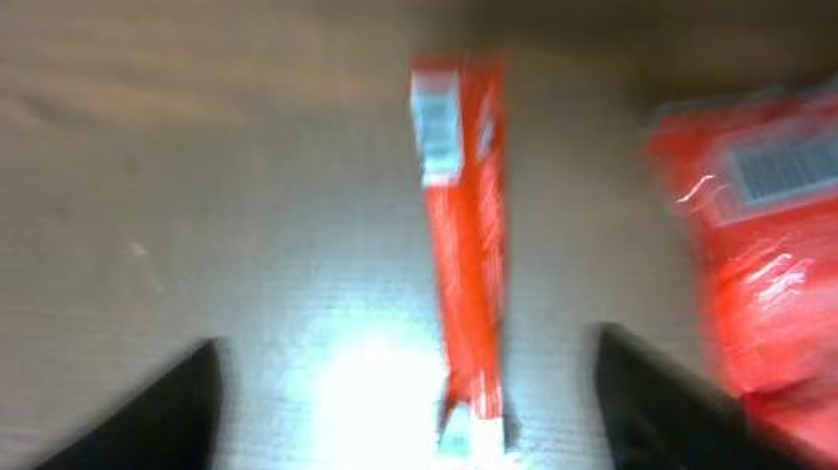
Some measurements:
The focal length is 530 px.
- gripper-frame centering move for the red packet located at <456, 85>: right: 2 centimeters, up: 3 centimeters
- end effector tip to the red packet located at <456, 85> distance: 11 centimeters
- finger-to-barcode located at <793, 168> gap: 13 centimeters
